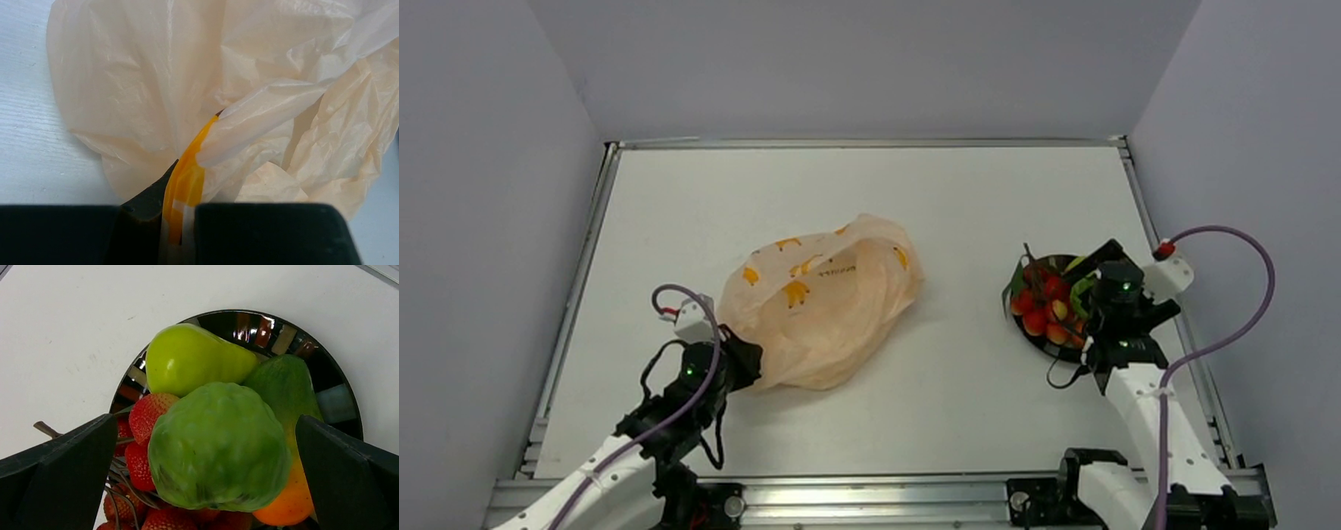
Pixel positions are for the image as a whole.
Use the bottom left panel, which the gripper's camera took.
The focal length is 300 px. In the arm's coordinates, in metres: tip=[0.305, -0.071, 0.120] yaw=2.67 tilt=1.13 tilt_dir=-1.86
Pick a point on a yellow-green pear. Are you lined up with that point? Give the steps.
Yellow-green pear: pixel (192, 359)
Where the gripper would land if it went straight down: (205, 420)
Gap right in the picture ≈ -0.027 m
Gap up in the picture ≈ 0.048 m
Picture right, in the arm's axes = (cos(yaw), sin(yaw)) = (cos(2.67), sin(2.67)) = (-0.891, 0.454)
Picture up, in the arm's axes = (-sin(yaw), cos(yaw)) = (-0.454, -0.891)
Move = gap right · picture right + gap up · picture up = -0.027 · (-0.891, 0.454) + 0.048 · (-0.454, -0.891) = (0.002, -0.055) m
Target = tip + move = (0.305, -0.071) + (0.002, -0.055) = (0.307, -0.126) m
Distance to move = √(0.002² + (-0.055)²) = 0.055 m
Lined up (within 0.02 m)? 0.055 ≥ 0.02, so no
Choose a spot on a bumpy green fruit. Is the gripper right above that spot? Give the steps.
Bumpy green fruit: pixel (220, 446)
Where the gripper would land if it went straight down: (205, 420)
Gap right in the picture ≈ 0.012 m
Gap up in the picture ≈ -0.013 m
Picture right, in the arm's axes = (cos(yaw), sin(yaw)) = (cos(2.67), sin(2.67)) = (-0.891, 0.454)
Picture up, in the arm's axes = (-sin(yaw), cos(yaw)) = (-0.454, -0.891)
Move = gap right · picture right + gap up · picture up = 0.012 · (-0.891, 0.454) + (-0.013) · (-0.454, -0.891) = (-0.005, 0.017) m
Target = tip + move = (0.305, -0.071) + (-0.005, 0.017) = (0.300, -0.054) m
Distance to move = √((-0.005)² + 0.017²) = 0.018 m
Lined up (within 0.02 m)? 0.018 < 0.02, so yes
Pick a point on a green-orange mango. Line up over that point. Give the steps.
Green-orange mango: pixel (293, 396)
Where the gripper would land if it went straight down: (205, 420)
Gap right in the picture ≈ 0.038 m
Gap up in the picture ≈ 0.020 m
Picture right, in the arm's axes = (cos(yaw), sin(yaw)) = (cos(2.67), sin(2.67)) = (-0.891, 0.454)
Picture up, in the arm's axes = (-sin(yaw), cos(yaw)) = (-0.454, -0.891)
Move = gap right · picture right + gap up · picture up = 0.038 · (-0.891, 0.454) + 0.020 · (-0.454, -0.891) = (-0.043, -0.001) m
Target = tip + move = (0.305, -0.071) + (-0.043, -0.001) = (0.262, -0.072) m
Distance to move = √((-0.043)² + (-0.001)²) = 0.043 m
Lined up before moving (within 0.02 m)? 0.043 ≥ 0.02, so no
